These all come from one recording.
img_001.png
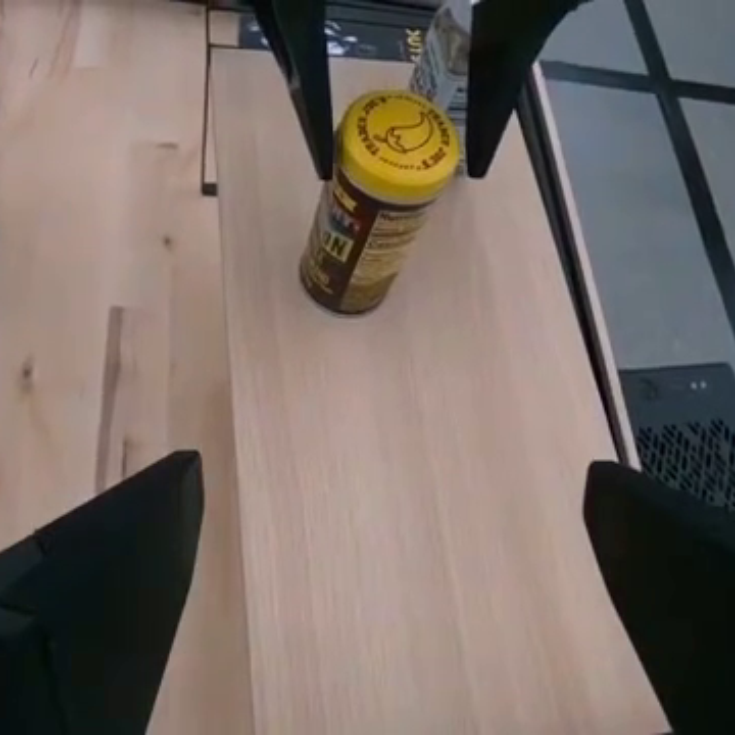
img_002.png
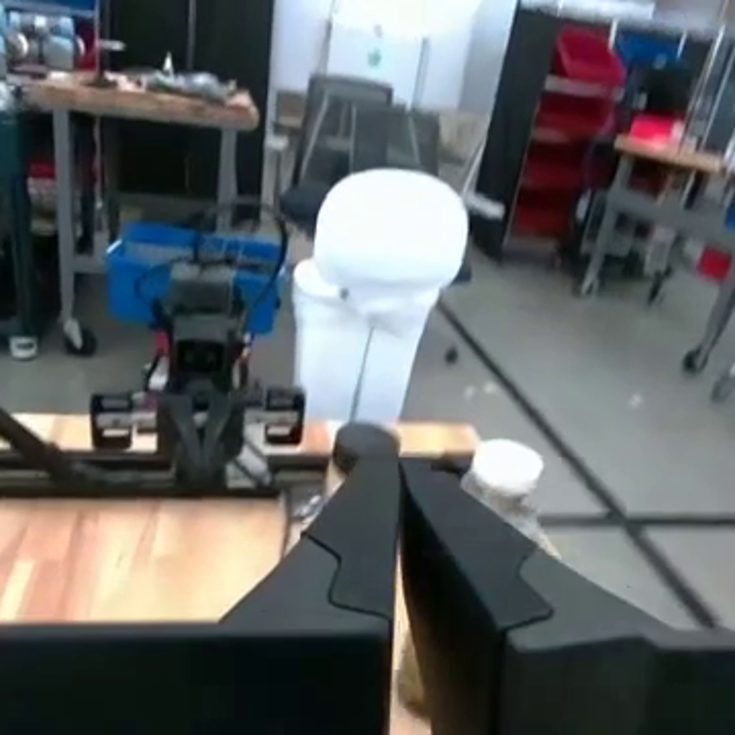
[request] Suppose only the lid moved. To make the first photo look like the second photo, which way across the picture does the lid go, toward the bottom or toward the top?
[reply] Toward the bottom.
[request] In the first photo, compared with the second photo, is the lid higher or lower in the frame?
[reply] Higher.
